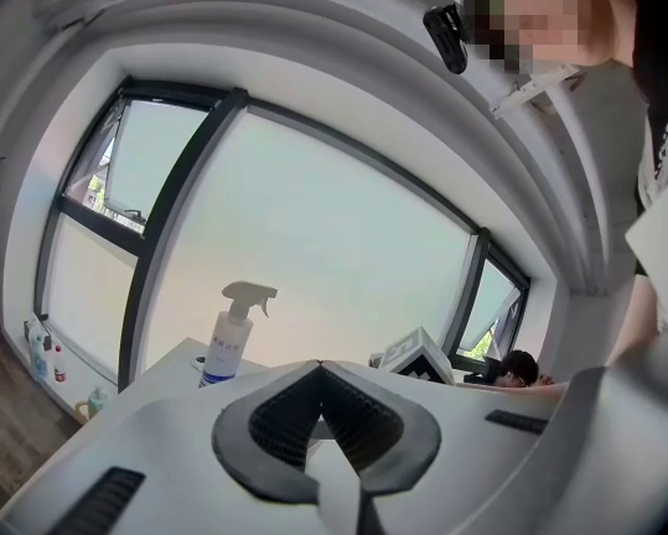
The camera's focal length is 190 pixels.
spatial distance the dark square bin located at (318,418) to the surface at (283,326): no dark square bin in this image
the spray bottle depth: 25.4cm
